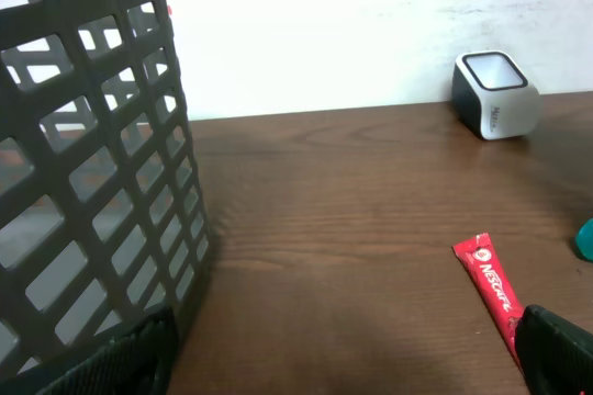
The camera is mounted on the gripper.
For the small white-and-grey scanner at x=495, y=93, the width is 12.4 centimetres.
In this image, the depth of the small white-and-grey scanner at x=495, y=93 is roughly 45.3 centimetres.
